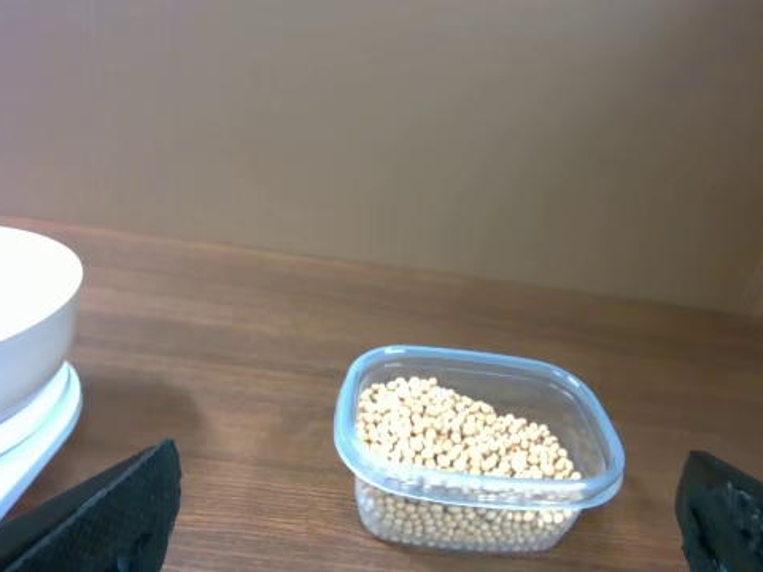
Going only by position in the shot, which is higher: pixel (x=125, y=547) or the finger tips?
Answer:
The finger tips are higher in the shot.
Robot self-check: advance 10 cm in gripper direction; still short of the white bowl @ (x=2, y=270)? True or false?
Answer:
true
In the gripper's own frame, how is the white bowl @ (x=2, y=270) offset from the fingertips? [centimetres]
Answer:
The gripper should go 27.5 cm left, 5.6 cm down and 22.6 cm forward.
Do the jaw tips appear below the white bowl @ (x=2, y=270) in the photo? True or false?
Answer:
True.
